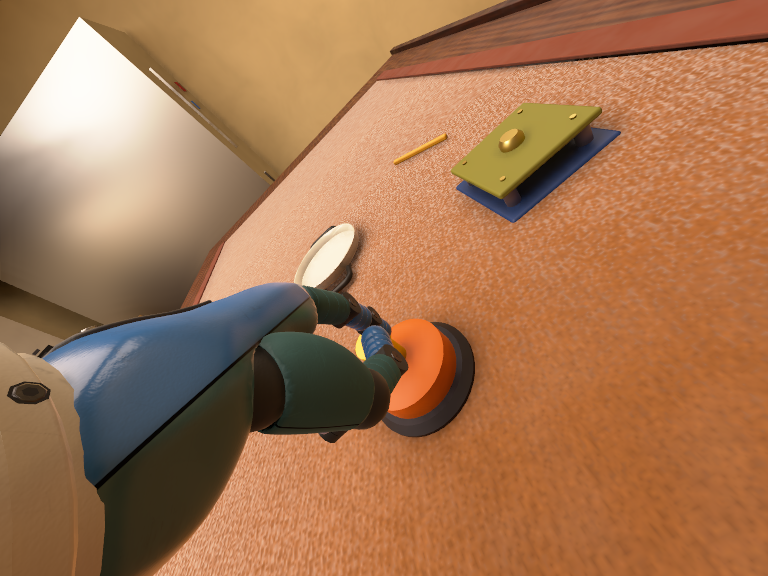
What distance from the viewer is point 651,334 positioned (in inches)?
7.48

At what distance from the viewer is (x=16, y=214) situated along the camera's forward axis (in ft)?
7.23

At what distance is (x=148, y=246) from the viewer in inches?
99.92

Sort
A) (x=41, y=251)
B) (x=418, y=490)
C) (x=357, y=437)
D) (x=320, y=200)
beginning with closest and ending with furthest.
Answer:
(x=418, y=490) < (x=357, y=437) < (x=320, y=200) < (x=41, y=251)

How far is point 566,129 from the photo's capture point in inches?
11.81

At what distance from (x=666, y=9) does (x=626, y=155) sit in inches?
10.84

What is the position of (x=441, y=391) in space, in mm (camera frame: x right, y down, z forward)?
(46, 82, 243)

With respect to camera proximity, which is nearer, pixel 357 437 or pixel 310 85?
pixel 357 437

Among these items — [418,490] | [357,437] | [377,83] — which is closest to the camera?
[418,490]

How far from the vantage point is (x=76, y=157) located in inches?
83.42

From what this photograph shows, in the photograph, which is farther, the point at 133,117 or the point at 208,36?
the point at 208,36

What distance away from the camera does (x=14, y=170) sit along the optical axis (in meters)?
2.07

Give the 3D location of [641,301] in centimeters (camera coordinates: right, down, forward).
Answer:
(17.2, 0.9, 20.4)

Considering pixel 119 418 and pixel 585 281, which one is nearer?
pixel 119 418

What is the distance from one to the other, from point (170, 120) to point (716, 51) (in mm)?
2763

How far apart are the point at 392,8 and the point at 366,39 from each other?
1.028 ft

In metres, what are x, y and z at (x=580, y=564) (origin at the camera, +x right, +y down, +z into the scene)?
(0.100, 0.140, 0.155)

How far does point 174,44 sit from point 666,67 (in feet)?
10.74

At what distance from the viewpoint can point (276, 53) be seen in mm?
2551

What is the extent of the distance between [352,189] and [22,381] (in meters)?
0.73

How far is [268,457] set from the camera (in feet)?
1.20

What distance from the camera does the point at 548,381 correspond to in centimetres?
21.3

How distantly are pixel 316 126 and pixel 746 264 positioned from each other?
3239 mm
